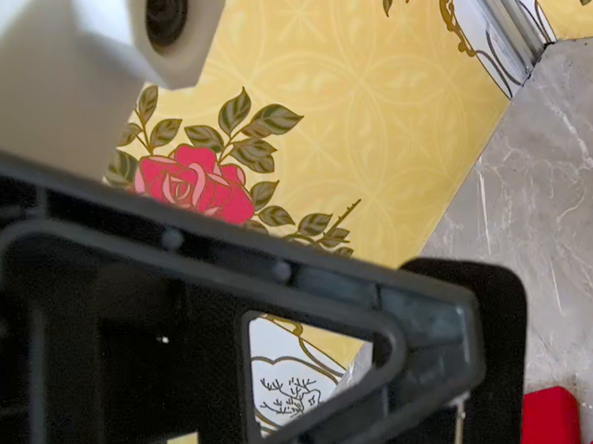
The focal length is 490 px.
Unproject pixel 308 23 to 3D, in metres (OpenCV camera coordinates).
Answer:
(0.020, -0.200, 0.592)

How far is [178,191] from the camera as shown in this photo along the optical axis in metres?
0.57

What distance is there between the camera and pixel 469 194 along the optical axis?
592 mm

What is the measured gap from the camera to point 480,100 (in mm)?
693

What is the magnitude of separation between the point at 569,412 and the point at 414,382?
0.31 metres

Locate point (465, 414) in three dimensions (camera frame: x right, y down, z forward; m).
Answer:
(0.029, 0.032, 0.082)

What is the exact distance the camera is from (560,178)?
1.580 feet

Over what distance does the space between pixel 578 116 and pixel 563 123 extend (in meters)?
0.02

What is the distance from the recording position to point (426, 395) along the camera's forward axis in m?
0.08

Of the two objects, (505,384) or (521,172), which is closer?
(505,384)

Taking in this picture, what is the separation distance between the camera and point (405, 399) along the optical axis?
7.9 centimetres

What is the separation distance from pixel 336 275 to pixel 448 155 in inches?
25.27

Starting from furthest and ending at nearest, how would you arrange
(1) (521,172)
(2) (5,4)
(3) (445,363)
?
1. (1) (521,172)
2. (2) (5,4)
3. (3) (445,363)

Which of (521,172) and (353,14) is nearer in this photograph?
(521,172)

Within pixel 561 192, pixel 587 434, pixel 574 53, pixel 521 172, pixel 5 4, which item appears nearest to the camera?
pixel 5 4

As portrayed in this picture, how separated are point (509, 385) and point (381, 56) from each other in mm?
592

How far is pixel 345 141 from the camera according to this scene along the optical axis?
0.62m

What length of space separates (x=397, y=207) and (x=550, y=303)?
28.6cm

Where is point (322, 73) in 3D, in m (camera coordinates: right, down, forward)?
(0.035, -0.155, 0.603)

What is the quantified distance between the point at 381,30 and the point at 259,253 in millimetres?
592

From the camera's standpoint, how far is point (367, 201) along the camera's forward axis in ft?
2.11

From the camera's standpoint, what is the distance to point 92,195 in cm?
8.1
